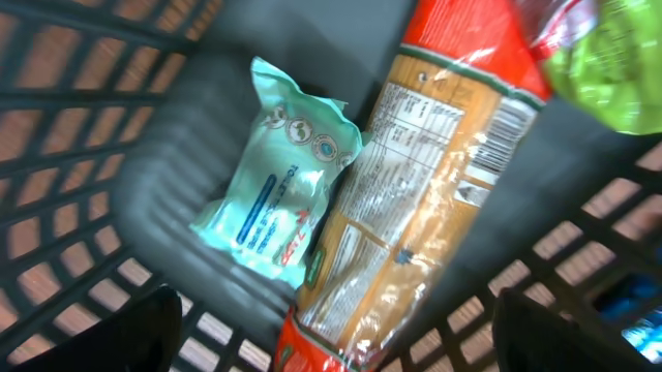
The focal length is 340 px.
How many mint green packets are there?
There is one mint green packet.
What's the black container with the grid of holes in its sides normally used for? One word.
Storage
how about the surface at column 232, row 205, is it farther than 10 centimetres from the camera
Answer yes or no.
yes
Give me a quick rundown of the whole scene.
The camera looks down into a dark plastic basket with perforated sides. A small mint green packet lies next to a long shiny package with red ends and a tan middle covered in printed text. Part of a bright green and red package shows at the top right, and there's something blue at the lower right edge.
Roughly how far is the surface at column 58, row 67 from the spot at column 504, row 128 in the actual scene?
~19.5 centimetres
